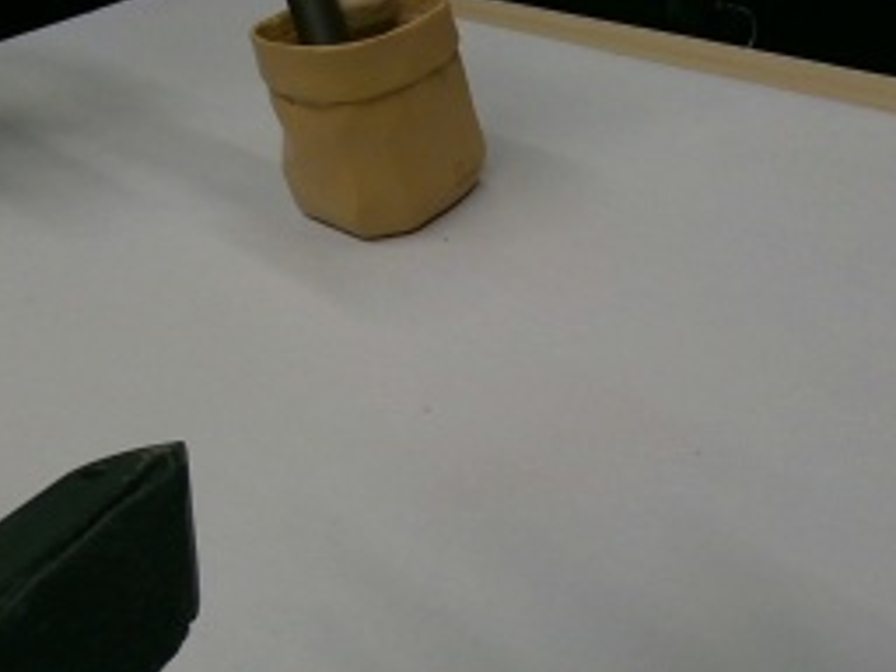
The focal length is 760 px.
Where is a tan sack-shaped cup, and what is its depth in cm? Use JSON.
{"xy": [383, 141], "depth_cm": 28.4}
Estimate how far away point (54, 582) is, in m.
0.06
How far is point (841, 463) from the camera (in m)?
0.21
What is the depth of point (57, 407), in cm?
25.7
